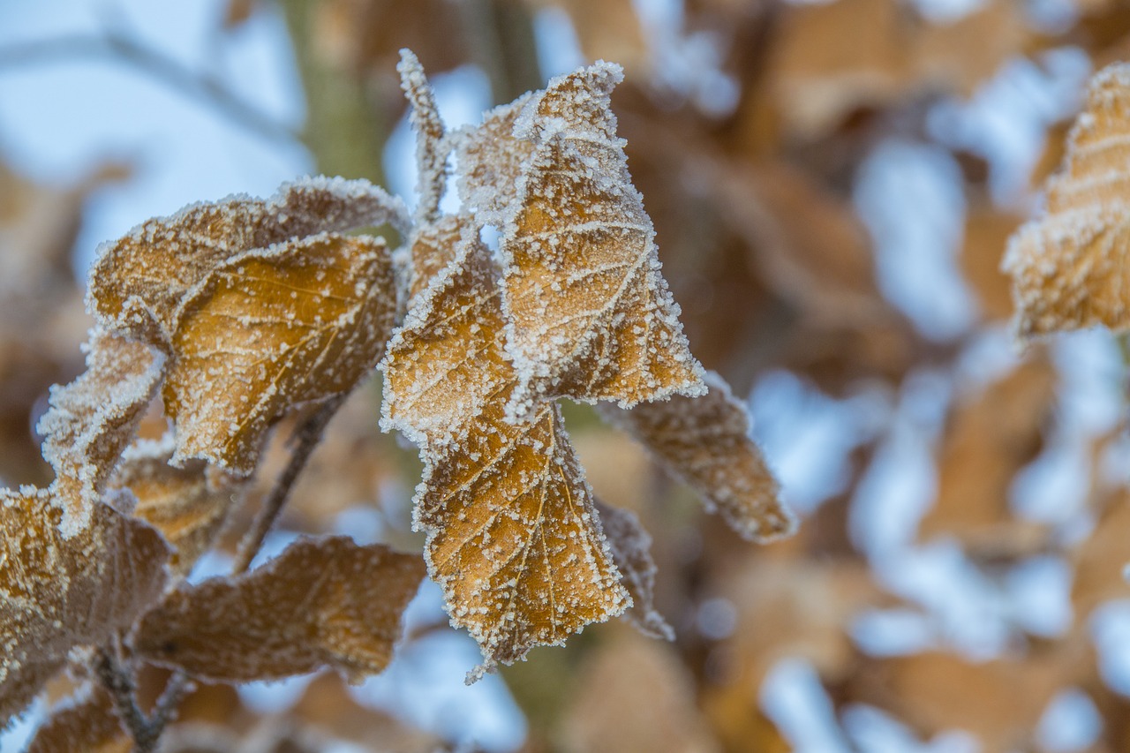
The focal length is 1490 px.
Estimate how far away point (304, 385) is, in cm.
19.3
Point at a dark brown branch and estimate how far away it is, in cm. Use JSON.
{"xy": [283, 483], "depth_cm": 20.7}
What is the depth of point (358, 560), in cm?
21.3
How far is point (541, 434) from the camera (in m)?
0.18
